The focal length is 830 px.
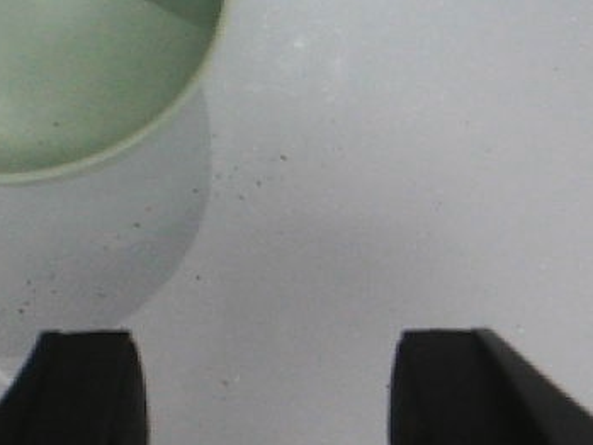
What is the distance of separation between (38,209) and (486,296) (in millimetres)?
163

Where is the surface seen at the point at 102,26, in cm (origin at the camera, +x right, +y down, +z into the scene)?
(-7.1, -7.2, 30.1)

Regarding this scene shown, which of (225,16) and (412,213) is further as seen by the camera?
(412,213)

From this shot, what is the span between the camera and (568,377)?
0.302 metres

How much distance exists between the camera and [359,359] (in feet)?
0.973

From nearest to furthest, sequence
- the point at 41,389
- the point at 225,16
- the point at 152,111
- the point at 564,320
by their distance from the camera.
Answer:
the point at 41,389 < the point at 225,16 < the point at 152,111 < the point at 564,320

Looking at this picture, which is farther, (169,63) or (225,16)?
(169,63)

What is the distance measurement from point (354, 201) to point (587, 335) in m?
0.093

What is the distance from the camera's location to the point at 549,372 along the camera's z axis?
301 mm

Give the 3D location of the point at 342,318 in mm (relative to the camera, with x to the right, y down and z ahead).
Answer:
(16, 34, 299)

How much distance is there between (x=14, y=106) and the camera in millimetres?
293

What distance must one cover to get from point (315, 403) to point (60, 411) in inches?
8.02

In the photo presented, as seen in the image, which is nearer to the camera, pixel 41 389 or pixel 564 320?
pixel 41 389

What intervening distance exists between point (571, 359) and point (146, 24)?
192 mm

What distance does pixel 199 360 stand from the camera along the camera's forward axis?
0.292m

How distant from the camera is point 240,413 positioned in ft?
0.949

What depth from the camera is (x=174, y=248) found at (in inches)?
11.74

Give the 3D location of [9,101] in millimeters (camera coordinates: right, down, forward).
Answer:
(-103, -43, 293)

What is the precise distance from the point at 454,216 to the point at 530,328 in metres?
0.047

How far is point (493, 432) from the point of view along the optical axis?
0.094 metres

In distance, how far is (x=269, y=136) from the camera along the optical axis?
0.310 meters

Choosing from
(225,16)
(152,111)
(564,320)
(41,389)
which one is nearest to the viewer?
(41,389)
